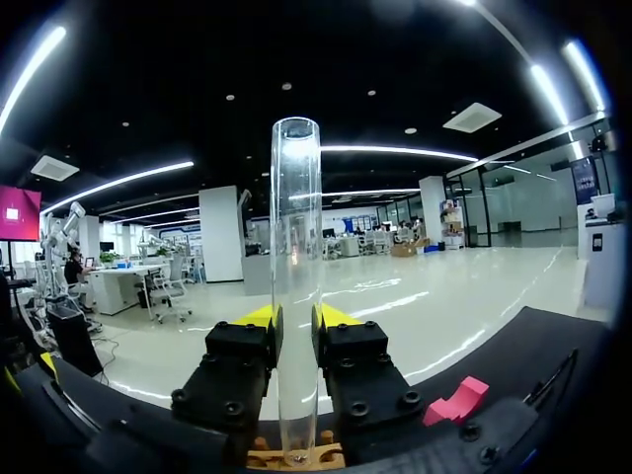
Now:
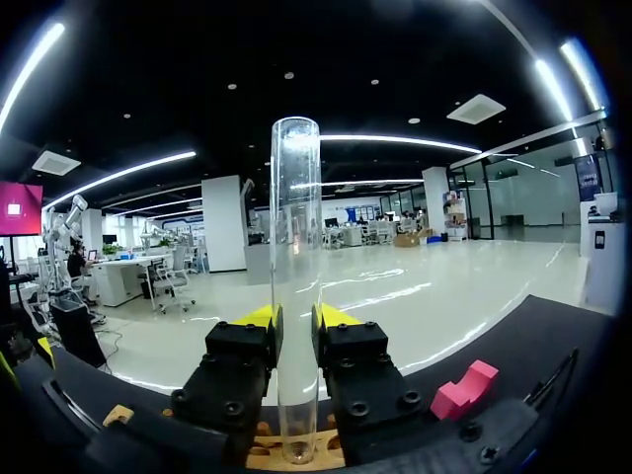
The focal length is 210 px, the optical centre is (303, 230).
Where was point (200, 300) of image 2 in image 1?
[197, 310]
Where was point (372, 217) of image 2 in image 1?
[369, 227]
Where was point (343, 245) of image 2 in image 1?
[340, 255]
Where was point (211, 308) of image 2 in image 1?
[208, 318]
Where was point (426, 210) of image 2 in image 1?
[423, 220]
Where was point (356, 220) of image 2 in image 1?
[354, 231]
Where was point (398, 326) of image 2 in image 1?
[396, 335]
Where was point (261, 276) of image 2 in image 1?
[258, 287]
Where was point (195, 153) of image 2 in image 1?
[192, 163]
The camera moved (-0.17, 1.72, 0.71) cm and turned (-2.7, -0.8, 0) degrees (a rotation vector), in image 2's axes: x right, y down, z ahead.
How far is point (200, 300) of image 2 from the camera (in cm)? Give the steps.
In image 1: (197, 310)
Lens distortion: too large to triangulate
Depth ≈ 282.5 cm
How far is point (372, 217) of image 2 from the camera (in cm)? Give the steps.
In image 1: (369, 227)
Lens distortion: small
Without the rotation = (369, 227) rotated by (2.7, 0.8, 0) degrees = (372, 217)
Shift in x = 372 − 372 = 0 px, too small to triangulate
Depth ≈ 586.5 cm
